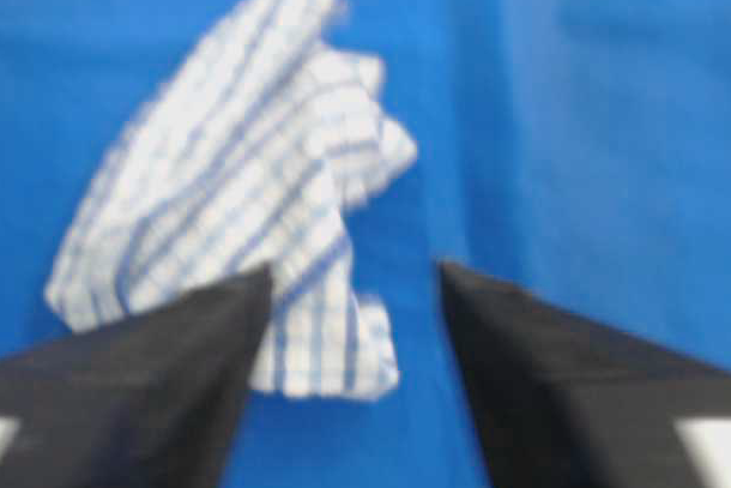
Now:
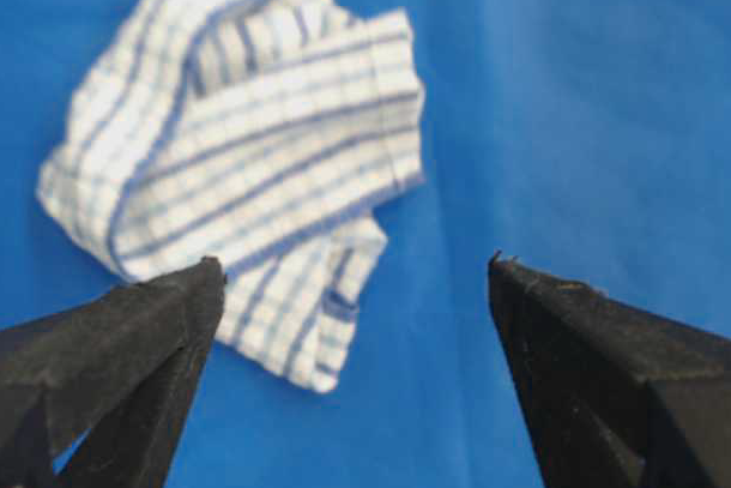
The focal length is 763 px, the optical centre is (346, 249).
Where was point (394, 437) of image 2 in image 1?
[427, 481]
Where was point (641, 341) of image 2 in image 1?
on the gripper
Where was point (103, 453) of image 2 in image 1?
on the gripper
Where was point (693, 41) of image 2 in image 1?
[721, 92]
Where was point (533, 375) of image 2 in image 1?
on the gripper
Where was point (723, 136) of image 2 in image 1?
out of view
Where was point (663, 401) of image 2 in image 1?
on the gripper
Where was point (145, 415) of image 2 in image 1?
on the gripper
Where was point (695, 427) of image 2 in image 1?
on the gripper
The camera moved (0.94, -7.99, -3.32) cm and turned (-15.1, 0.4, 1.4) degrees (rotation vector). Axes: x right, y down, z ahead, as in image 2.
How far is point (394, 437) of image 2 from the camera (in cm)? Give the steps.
Same point in image 1: (427, 481)
Lens distortion: small
Without the rotation = (427, 481) rotated by (15.1, -0.4, -1.4) degrees = (421, 271)
Shift in y = 271 − 437 = -166 px
Pixels from centre = 271 − 249 = 22 px
Depth = (focal length × move down − pixels from centre × move ahead) ÷ shift = (763 × (-7.99) − 22 × (-3.32)) ÷ (-166) = (-6096.37 − (-73.04)) ÷ (-166) = -6023.33 ÷ (-166) = 36.3 cm
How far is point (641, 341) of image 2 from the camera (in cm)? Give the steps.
Same point in image 1: it moves with the camera, so can't triangulate
Estimated depth ≈ 10.7 cm
